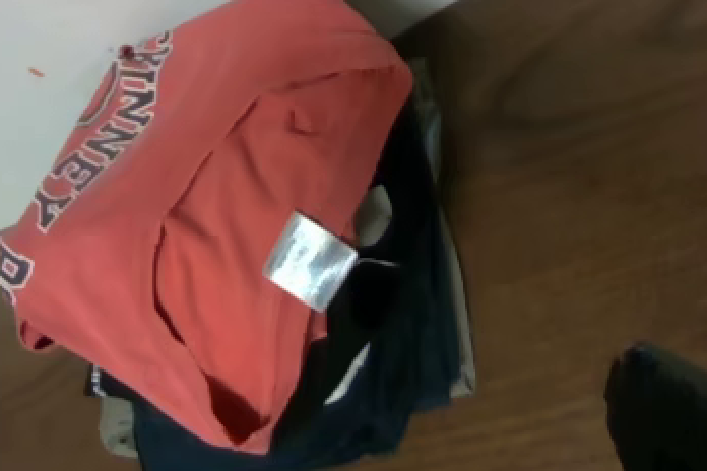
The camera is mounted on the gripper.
Compared with the jaws, the T-shirt seen at [228, 135] is off to the left.
Along the tool axis, the T-shirt seen at [228, 135] sits beyond the tool tip by two hundred twenty-four millimetres.
